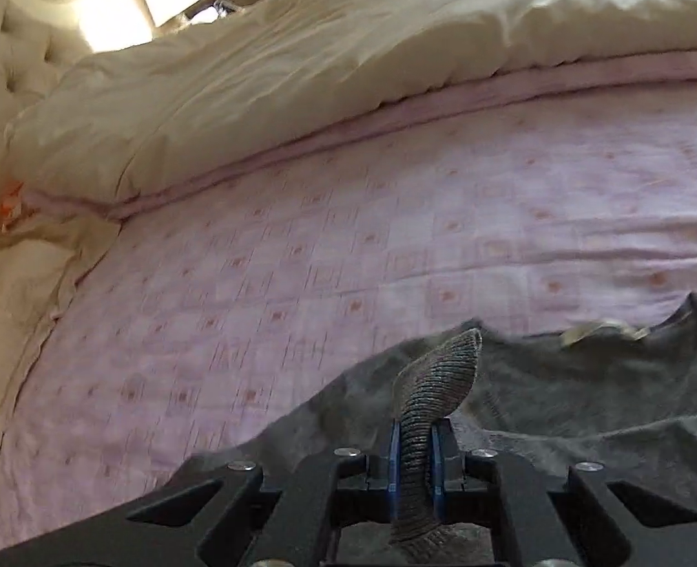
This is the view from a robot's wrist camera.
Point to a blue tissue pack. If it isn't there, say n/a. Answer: n/a
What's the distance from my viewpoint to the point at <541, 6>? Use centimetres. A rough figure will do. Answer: 51 cm
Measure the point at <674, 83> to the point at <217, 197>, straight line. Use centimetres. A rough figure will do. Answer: 65 cm
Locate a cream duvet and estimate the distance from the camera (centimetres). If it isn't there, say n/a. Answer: <411, 38>, 56 cm
